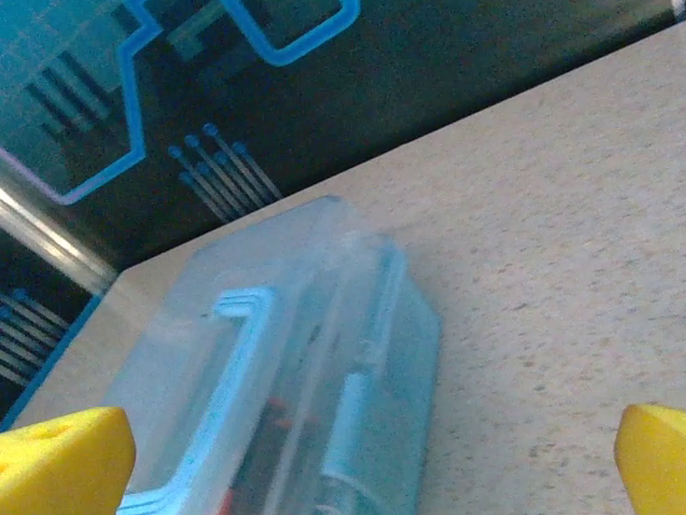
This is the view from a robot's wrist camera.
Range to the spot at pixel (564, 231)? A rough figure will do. roughly 331 mm
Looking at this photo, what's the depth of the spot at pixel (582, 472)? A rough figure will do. roughly 223 mm
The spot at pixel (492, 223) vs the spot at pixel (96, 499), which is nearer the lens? the spot at pixel (96, 499)
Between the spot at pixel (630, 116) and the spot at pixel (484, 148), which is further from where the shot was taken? the spot at pixel (484, 148)
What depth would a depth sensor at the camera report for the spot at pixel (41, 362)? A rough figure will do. roughly 806 mm
